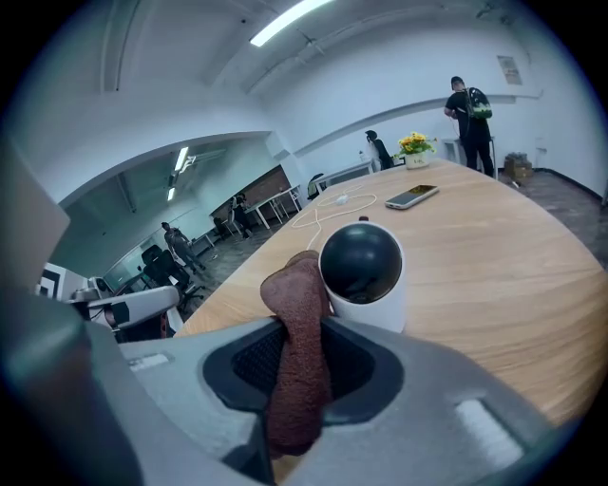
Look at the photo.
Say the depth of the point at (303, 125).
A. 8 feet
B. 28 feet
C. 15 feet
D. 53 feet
A.

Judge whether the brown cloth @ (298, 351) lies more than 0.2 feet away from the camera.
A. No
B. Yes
B.

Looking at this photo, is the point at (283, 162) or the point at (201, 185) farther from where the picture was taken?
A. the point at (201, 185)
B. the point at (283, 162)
A.

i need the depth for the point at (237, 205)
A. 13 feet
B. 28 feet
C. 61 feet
A.

